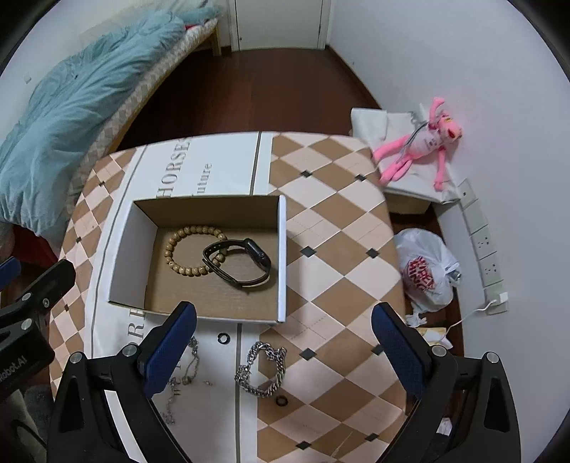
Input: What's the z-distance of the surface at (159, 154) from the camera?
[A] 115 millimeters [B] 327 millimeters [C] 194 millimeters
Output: B
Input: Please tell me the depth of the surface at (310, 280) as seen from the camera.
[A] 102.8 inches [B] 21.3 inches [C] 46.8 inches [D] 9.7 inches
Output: D
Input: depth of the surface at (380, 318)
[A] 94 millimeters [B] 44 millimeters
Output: A
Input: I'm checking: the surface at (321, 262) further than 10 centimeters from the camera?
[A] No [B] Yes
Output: B
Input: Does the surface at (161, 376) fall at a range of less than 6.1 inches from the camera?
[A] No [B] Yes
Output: B
